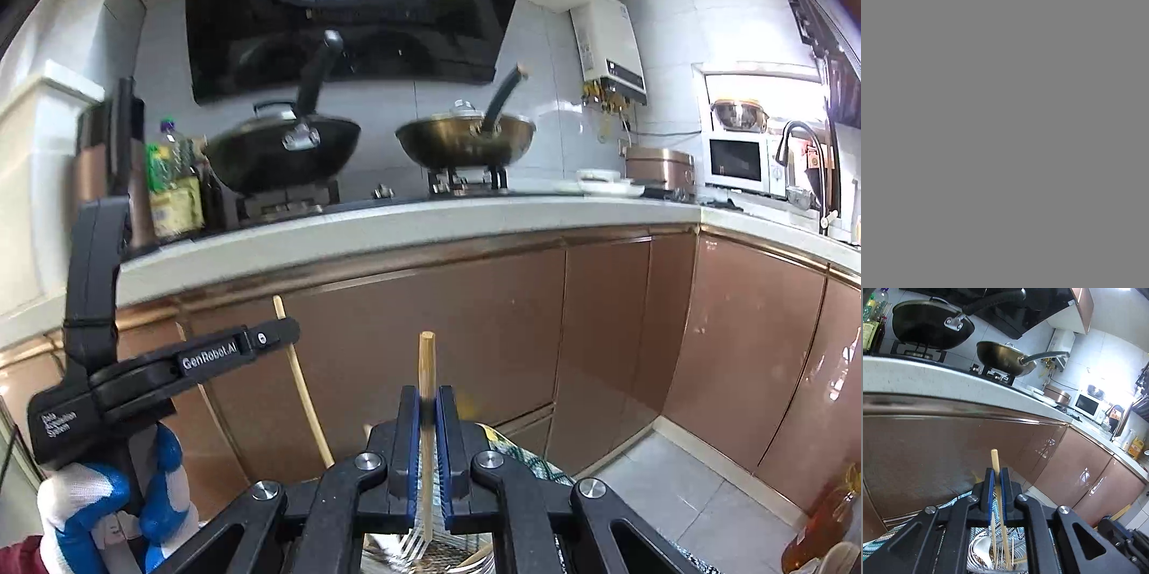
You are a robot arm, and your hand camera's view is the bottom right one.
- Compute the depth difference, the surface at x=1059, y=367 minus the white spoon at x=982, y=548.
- 1211 mm
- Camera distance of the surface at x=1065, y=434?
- 1023 mm
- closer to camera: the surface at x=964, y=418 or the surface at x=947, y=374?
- the surface at x=947, y=374
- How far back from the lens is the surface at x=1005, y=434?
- 392 mm
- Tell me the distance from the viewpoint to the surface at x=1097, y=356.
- 1217 mm
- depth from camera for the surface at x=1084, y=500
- 882 mm
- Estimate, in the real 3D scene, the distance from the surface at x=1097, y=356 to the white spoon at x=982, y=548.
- 1960 mm
